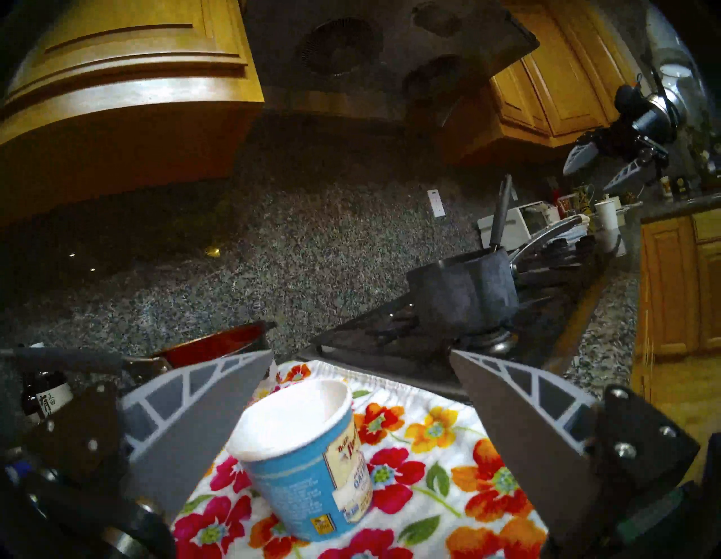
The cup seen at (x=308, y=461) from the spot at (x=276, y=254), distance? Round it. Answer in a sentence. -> My estimate is 59 centimeters.
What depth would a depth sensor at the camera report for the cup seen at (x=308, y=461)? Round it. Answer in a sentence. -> The cup seen at (x=308, y=461) sits about 14 centimeters away.
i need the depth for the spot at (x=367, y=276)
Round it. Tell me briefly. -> Looks like 84 centimeters.
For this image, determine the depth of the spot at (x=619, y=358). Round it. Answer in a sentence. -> I'd say 23 centimeters.
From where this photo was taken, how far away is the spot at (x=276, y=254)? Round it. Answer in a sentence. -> The camera is 68 centimeters from the spot at (x=276, y=254).
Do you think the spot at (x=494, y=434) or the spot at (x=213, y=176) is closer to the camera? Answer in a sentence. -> The spot at (x=494, y=434) is closest.
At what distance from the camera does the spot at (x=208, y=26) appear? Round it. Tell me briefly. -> 34 centimeters, roughly.
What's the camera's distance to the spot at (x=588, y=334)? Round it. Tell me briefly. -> Roughly 30 centimeters from the viewpoint.
